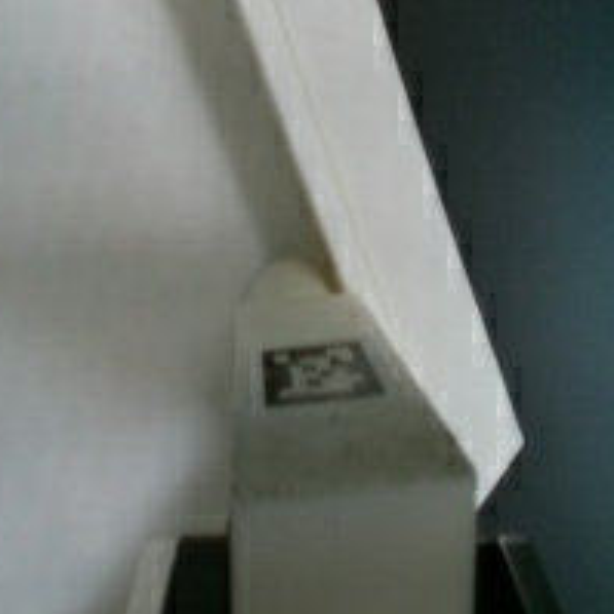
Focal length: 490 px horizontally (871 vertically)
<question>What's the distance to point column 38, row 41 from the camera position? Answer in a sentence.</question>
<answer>Point column 38, row 41 has a depth from the camera of 13.0 centimeters.</answer>
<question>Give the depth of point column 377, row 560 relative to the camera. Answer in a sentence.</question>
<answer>Seen from the camera, point column 377, row 560 lies at a depth of 6.5 centimeters.</answer>
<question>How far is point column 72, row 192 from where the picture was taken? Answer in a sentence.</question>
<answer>The z-distance from the camera to point column 72, row 192 is 13.6 centimeters.</answer>
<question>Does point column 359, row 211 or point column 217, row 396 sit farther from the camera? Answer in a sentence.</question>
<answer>Between point column 359, row 211 and point column 217, row 396, the one lying at greater depth is point column 217, row 396.</answer>
